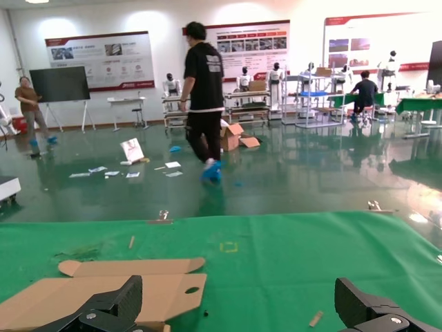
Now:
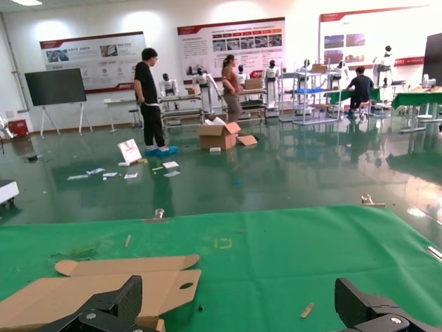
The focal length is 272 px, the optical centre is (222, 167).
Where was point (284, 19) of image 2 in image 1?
[289, 21]
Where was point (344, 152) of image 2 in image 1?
[347, 156]
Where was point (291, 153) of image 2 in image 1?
[293, 156]
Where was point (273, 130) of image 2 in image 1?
[276, 132]
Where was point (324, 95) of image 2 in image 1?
[328, 99]
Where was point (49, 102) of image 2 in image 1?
[53, 100]
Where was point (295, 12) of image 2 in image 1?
[301, 15]
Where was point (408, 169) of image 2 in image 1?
[411, 175]
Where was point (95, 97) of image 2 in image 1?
[99, 96]
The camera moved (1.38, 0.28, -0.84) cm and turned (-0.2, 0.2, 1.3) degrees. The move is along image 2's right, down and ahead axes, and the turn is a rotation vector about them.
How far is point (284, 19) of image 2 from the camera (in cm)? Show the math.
In image 1: (289, 21)
Lens distortion: small
Corrected for the turn = (289, 21) rotated by (0.2, -0.2, -1.3) degrees = (285, 18)
Parallax in x = 285 − 284 = 1 px, too small to triangulate
Estimated depth ≈ 673.0 cm
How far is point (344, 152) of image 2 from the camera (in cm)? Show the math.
In image 1: (347, 156)
Lens distortion: small
Corrected for the turn = (347, 156) rotated by (0.2, -0.2, -1.3) degrees = (346, 152)
Parallax in x = 346 − 344 = 2 px, too small to triangulate
Estimated depth ≈ 411.2 cm
